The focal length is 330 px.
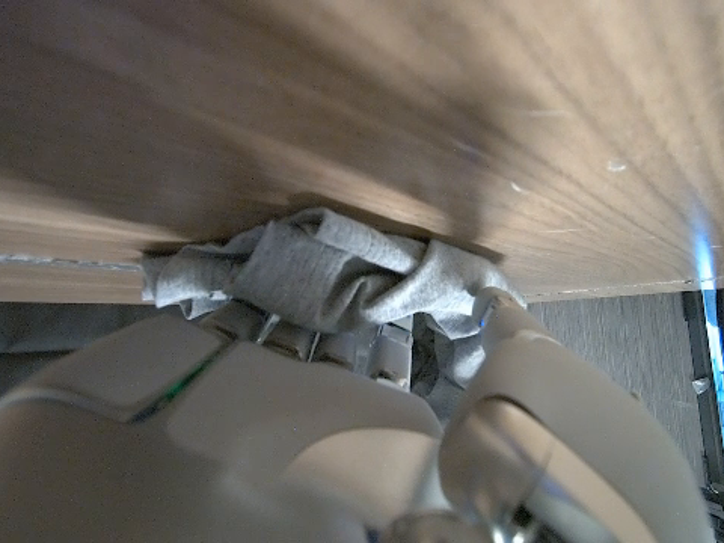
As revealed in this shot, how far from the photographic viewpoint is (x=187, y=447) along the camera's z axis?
0.182 feet

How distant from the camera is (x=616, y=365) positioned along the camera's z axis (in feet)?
5.359

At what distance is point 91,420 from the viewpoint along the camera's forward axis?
54 mm

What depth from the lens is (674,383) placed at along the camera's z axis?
148.1 centimetres
